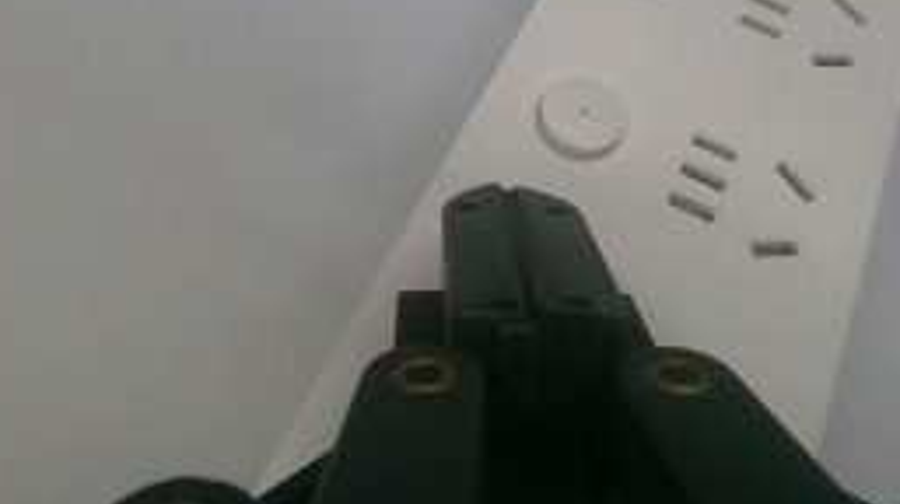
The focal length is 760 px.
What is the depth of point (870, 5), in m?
0.149
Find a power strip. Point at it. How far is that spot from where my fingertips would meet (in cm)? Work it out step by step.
Where the fingertips would meet: pixel (479, 250), depth: about 11.2 cm
Power strip: pixel (691, 106), depth: about 13.5 cm
Forward = object depth - fingertip depth = 13.5 - 11.2 = 2.3 cm
Right of the fingertips: about 3.9 cm
Down from the fingertips: about -2.4 cm
Distance = sqrt(forward^2 + right^2 + down^2) = sqrt(2.3^2 + 3.9^2 + (-2.4)^2) = 5.1 cm
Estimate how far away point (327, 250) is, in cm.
14.8
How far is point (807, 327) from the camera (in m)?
0.118
